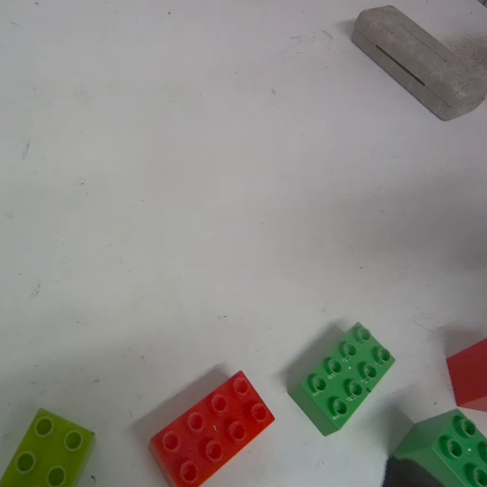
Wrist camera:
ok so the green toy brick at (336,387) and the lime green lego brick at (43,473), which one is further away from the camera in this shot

The green toy brick

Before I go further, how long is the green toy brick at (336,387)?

64 mm

